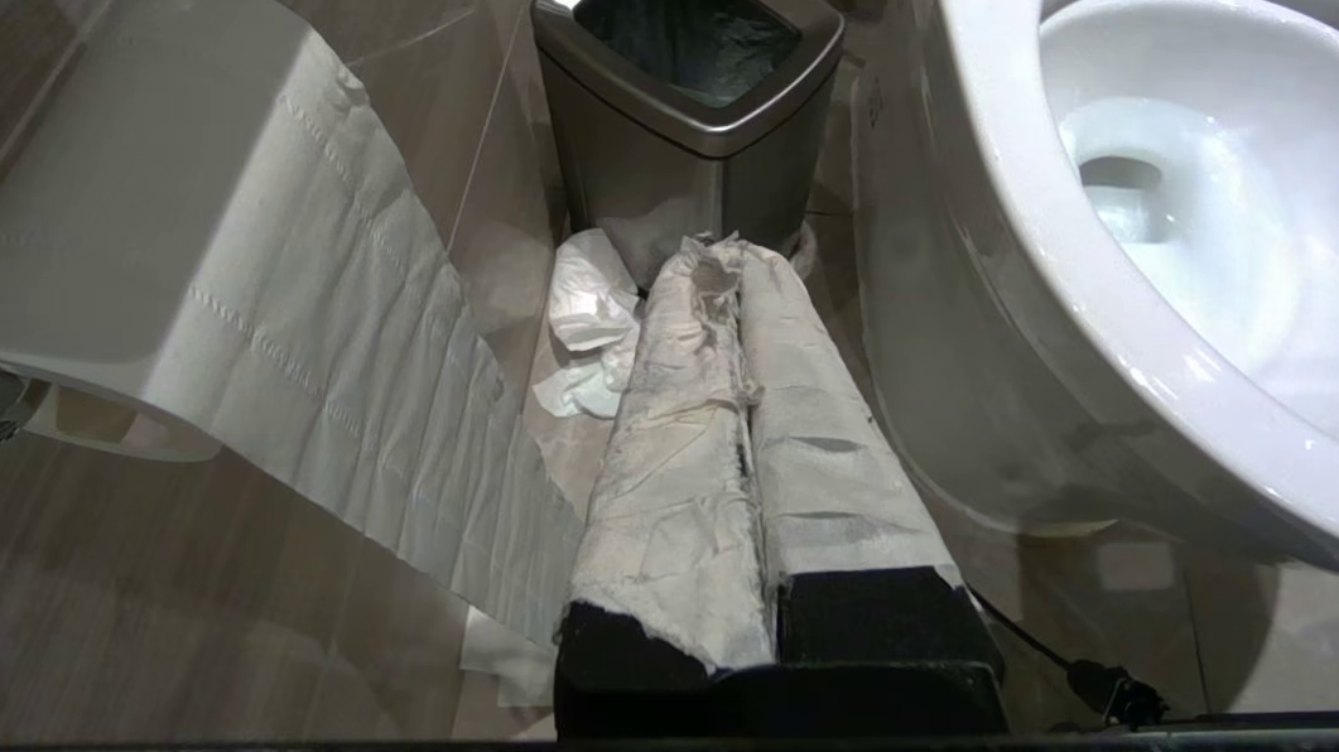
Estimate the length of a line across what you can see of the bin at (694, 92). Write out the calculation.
True size ≈ 24.7 cm
Edges: (551, 122), (837, 63)
Size in pixels = √((837 - 551)² + (122 - 63)²) = 292 px
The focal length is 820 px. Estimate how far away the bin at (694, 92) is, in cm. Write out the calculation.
Distance from the camera = focal length · true size / size in pixels = 820 · 24.7 / 292 = 69.4 cm
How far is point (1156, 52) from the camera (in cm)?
57.9
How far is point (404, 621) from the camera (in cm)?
53.4
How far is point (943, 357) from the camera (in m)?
0.682
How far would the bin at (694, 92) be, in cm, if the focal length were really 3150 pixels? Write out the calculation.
Distance from the camera = focal length · true size / size in pixels = 3150 · 24.7 / 292 = 266.5 cm
